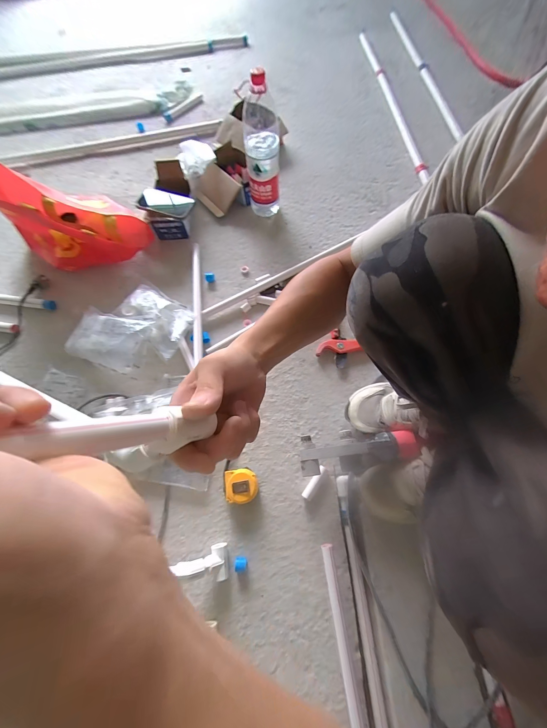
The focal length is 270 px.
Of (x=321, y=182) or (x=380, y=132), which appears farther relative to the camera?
(x=380, y=132)

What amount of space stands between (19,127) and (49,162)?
0.333 m

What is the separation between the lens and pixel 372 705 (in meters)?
0.441

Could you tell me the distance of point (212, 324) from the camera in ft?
2.416

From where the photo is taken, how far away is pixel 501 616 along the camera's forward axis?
130mm

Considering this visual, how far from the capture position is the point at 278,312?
13.70 inches

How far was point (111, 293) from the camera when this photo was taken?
81.2 cm

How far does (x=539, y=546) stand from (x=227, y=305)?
68.4 cm

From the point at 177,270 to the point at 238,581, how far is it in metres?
0.788

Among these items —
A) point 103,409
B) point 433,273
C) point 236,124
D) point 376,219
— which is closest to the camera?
point 433,273

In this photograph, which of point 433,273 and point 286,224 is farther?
point 286,224

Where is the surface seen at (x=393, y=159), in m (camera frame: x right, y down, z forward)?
(0.419, -0.718, 0.952)

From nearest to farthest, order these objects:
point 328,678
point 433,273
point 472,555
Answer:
point 472,555 < point 433,273 < point 328,678

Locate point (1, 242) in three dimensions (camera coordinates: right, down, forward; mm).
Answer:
(-892, -400, 891)

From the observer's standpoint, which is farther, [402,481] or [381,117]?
[381,117]

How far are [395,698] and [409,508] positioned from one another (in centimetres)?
29.0

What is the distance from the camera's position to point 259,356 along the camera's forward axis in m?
0.313

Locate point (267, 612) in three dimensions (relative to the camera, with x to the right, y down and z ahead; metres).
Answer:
(-0.011, 0.447, 0.489)

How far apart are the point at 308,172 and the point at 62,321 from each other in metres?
0.906

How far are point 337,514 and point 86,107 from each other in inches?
65.98

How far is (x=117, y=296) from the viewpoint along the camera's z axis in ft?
2.680

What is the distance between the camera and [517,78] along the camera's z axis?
1.085 m

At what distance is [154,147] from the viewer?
1065 mm
